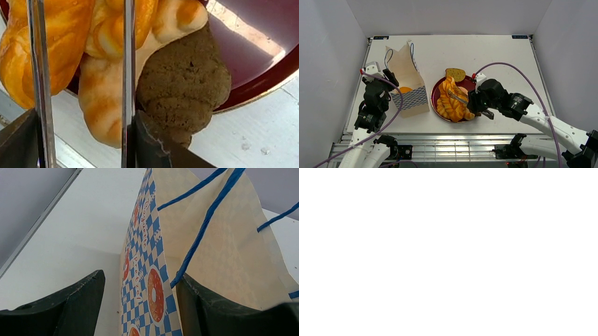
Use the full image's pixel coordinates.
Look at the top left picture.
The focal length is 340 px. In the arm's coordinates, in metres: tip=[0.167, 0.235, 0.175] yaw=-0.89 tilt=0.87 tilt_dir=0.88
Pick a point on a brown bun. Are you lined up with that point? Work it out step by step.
Brown bun: at (182, 80)
Going straight down, the gripper lands at: (118, 100)
Error right in the image: about 0.042 m
Error up in the image: about 0.014 m
Image right, in the arm's axes = (cos(yaw), sin(yaw)) = (cos(-0.89), sin(-0.89)) = (0.629, -0.777)
Image up, in the arm's axes = (-sin(yaw), cos(yaw)) = (0.777, 0.629)
Move = error right * image right + error up * image up = 0.042 * (0.629, -0.777) + 0.014 * (0.777, 0.629) = (0.037, -0.024) m
Goal = tip + move = (0.167, 0.235) + (0.037, -0.024) = (0.204, 0.211) m
Length of the move = sqrt(0.037^2 + (-0.024)^2) = 0.044 m
Lined up (within 0.02 m)? 0.044 >= 0.02, so no
